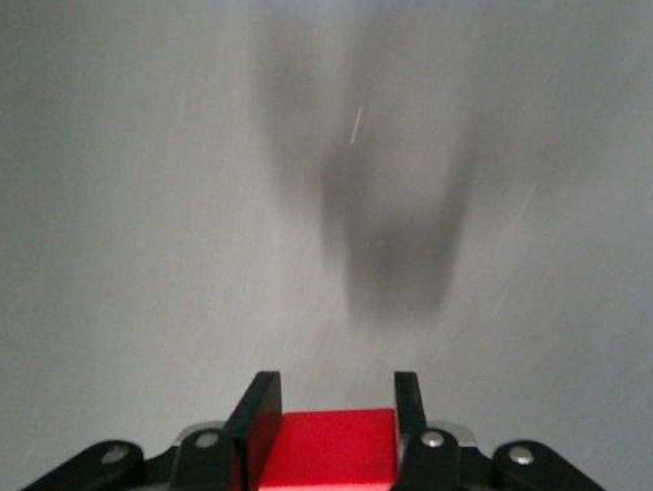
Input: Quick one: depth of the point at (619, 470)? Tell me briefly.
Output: It's roughly 0.216 meters from the lens.
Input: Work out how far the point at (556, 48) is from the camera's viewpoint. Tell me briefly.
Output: Close to 0.158 meters.
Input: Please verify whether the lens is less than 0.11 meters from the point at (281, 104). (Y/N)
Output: N.
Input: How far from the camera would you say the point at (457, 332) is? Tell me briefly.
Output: Close to 0.200 meters.
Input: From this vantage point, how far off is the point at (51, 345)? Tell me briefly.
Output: Looks like 0.221 meters.
